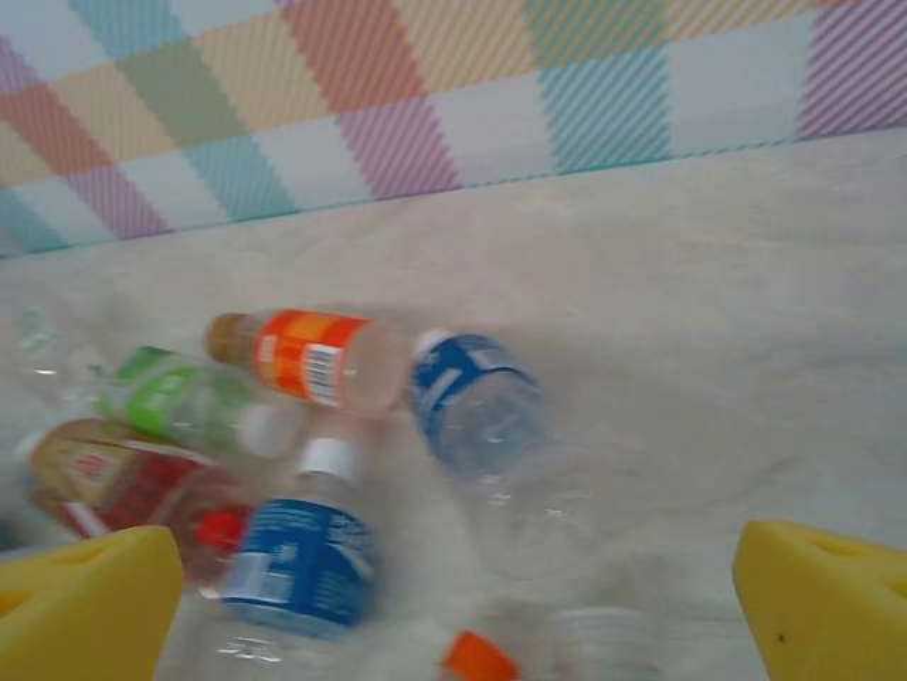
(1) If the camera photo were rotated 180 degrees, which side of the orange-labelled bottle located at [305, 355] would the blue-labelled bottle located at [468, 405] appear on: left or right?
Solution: left
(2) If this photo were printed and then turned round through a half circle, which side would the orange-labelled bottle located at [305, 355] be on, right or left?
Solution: right
